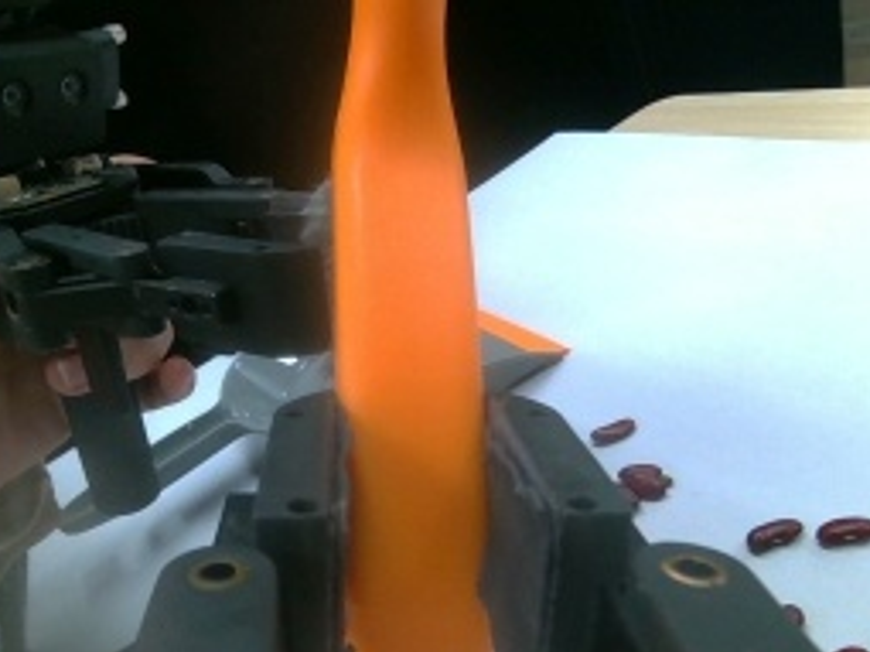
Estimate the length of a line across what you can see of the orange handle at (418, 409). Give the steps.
Physical span: about 1.7 cm
Edge pixels: (347, 411), (484, 408)
Span in pixels = sqrt((484 - 347)^2 + (411 - 408)^2) = 137 px
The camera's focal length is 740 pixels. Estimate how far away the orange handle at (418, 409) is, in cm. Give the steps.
Distance from the camera = focal length * physical span / span in pixels = 740 * 1.7 / 137 = 9.2 cm
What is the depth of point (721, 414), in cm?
27.4
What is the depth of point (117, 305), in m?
0.164
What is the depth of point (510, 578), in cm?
8.4
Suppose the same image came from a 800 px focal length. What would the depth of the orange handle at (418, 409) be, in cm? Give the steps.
Distance from the camera = focal length * physical span / span in pixels = 800 * 1.7 / 137 = 9.9 cm
